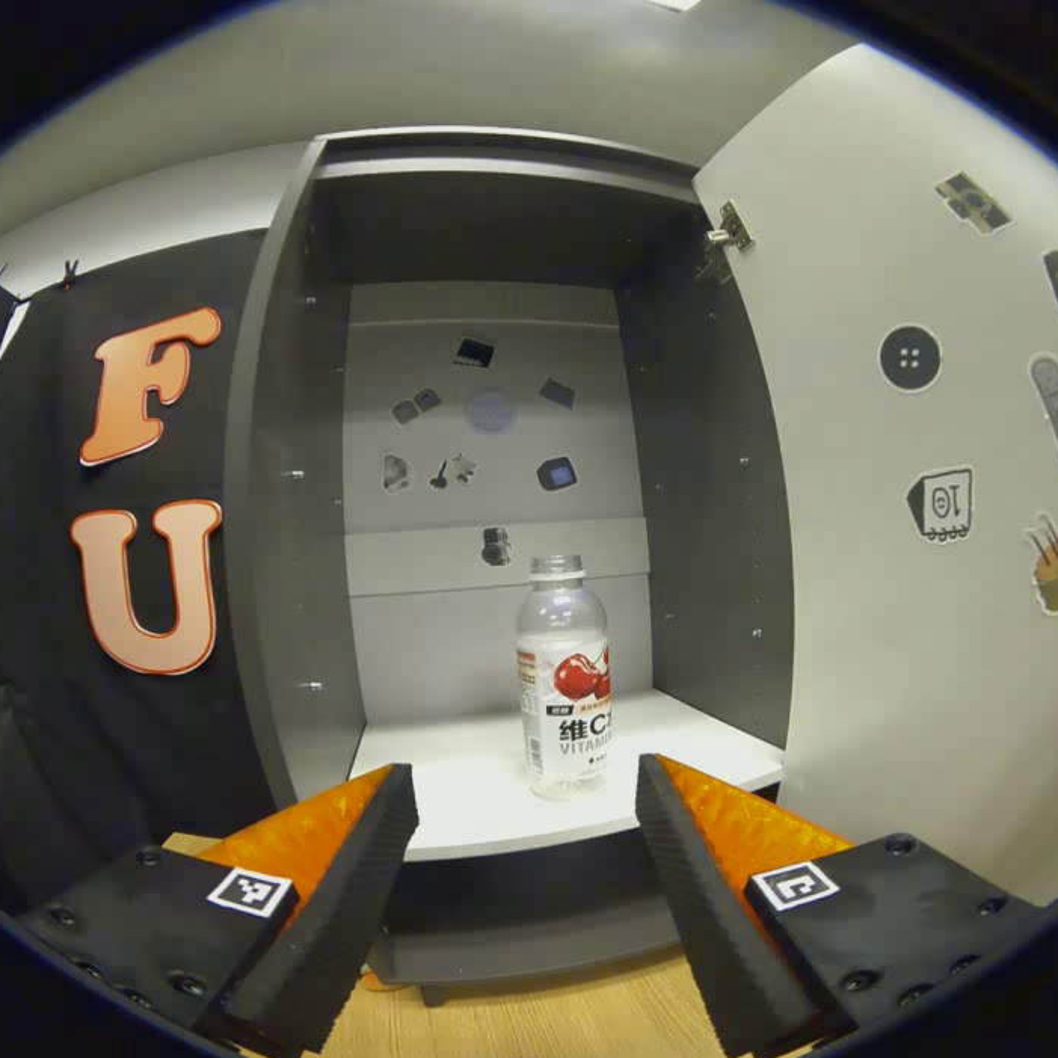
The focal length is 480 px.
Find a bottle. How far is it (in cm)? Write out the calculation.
Location: (559, 624)
Endpoints: (519, 679), (609, 674)
Span in pixels = √((609 - 519)² + (679 - 674)²) = 90 px
Actual span ≈ 6.0 cm
Distance from the camera = focal length · actual span / span in pixels = 480 · 6.0 / 90 = 32.0 cm
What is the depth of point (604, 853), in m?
0.437
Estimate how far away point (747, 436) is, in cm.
36.3
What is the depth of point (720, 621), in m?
0.413
